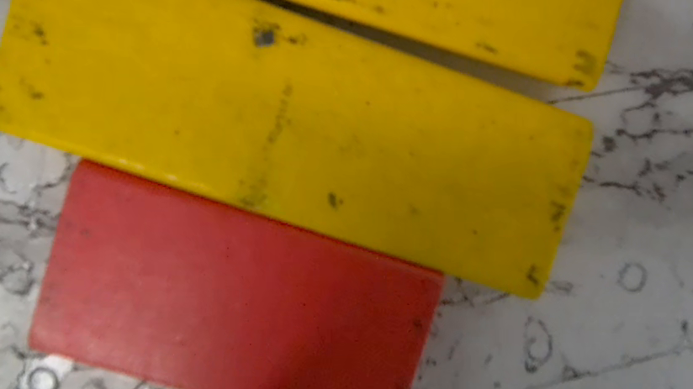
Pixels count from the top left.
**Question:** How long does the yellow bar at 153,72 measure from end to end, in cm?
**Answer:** It comes to about 9 cm.

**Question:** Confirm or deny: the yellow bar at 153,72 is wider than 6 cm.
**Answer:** No

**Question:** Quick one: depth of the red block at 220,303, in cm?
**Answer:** It's 9 cm away.

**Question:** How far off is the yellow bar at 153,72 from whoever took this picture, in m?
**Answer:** The camera is 0.08 m from the yellow bar at 153,72.

